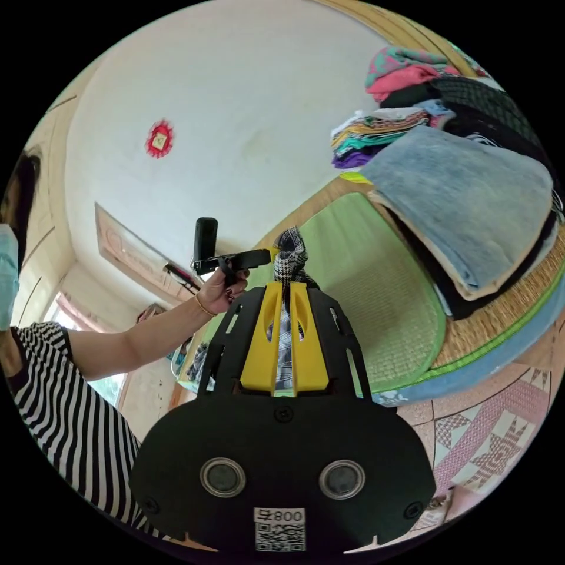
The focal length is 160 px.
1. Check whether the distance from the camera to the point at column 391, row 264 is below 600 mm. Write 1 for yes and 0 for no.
1
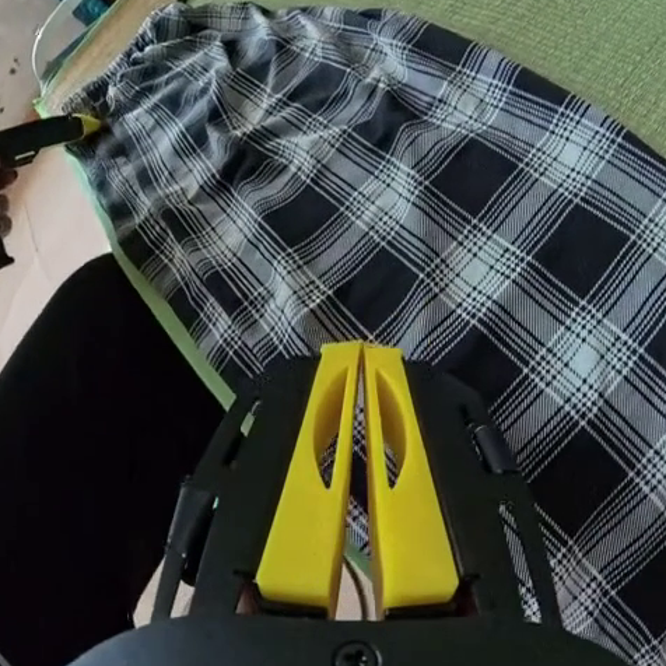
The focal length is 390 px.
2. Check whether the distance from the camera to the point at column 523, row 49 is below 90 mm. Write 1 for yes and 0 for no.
0
